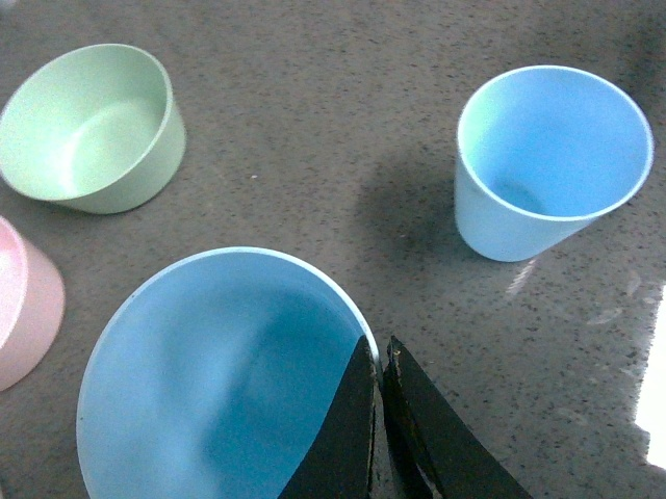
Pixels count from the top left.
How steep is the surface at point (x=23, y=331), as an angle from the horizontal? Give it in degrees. 86°
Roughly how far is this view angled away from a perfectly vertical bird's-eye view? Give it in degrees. 22°
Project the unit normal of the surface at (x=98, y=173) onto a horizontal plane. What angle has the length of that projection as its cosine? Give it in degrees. 87°
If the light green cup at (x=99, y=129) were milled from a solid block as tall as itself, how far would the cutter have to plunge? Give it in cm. 4.1 cm
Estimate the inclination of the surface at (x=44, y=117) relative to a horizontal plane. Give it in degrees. 68°
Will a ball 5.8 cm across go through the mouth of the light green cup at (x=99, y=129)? yes
